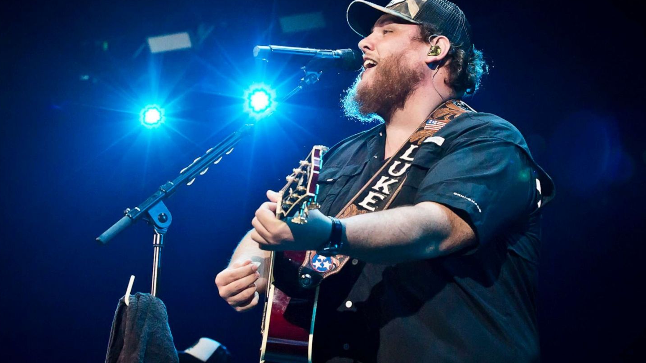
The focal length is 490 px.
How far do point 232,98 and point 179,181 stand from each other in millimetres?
2737

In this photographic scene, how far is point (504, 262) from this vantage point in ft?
6.63

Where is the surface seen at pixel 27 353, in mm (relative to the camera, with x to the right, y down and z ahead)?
(-3069, 1785, 5070)

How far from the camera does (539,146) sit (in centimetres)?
436

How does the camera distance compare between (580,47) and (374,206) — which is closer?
(374,206)

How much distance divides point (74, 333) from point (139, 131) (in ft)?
7.50

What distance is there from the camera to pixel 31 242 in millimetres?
5147

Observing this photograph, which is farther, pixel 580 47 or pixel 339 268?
pixel 580 47

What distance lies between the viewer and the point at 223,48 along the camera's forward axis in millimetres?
5488

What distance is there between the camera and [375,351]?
1.92 meters

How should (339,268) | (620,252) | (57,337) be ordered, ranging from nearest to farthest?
(339,268)
(620,252)
(57,337)

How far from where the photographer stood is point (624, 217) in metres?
4.03

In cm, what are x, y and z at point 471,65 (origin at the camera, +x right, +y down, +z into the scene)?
(89, -70, 290)

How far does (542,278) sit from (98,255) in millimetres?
4521

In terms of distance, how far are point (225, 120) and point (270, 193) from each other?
4.37 meters

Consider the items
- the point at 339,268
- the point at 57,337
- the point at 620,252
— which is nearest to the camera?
the point at 339,268

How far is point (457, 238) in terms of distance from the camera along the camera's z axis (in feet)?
5.39

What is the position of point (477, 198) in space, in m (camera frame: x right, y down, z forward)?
(0.53, 0.06, 1.66)

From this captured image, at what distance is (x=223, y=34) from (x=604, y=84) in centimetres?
387

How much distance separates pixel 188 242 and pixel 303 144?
5.76 feet

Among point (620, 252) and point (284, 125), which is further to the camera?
point (284, 125)

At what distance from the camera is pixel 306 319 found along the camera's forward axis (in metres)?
2.01

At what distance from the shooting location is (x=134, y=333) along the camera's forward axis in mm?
2142
